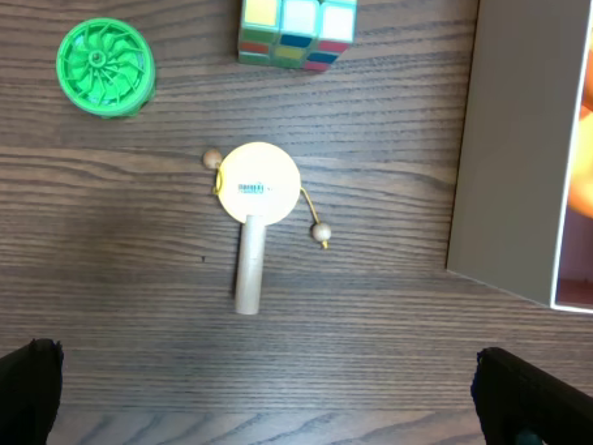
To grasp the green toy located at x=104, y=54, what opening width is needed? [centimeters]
5.2 cm.
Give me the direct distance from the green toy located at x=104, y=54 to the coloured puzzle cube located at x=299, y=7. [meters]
0.106 m.
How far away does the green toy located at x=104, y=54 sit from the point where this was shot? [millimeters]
225 mm.
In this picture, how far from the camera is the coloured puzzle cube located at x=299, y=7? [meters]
0.204 m.
